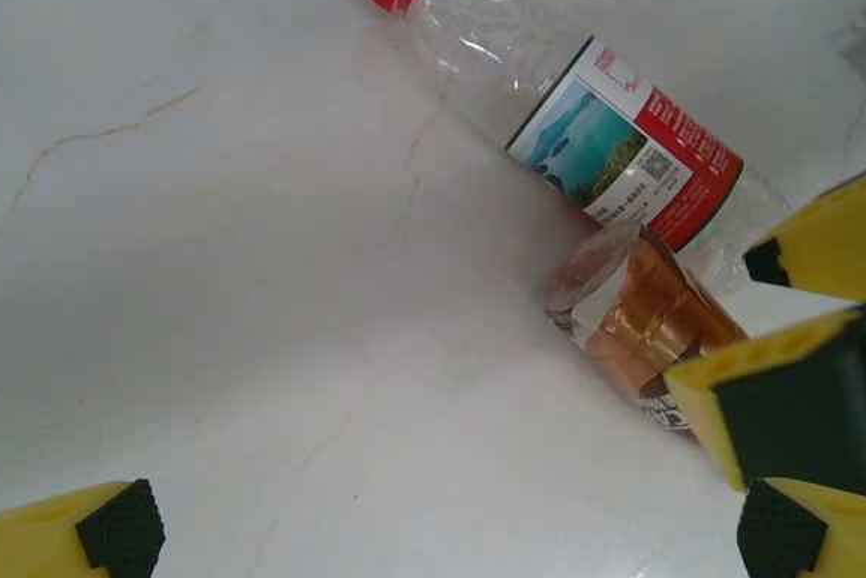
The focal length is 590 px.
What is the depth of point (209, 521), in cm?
22.2
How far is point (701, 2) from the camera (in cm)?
37.3
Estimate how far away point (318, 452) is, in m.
0.239
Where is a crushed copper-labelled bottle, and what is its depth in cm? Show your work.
Location: (620, 298)
Edge pixels: (604, 369), (694, 278)
Size in pixels = sqrt((694 - 604)^2 + (369 - 278)^2) = 128 px
Real size ≈ 5.1 cm
Depth = focal length * real size / size in pixels = 590 * 5.1 / 128 = 23.5 cm
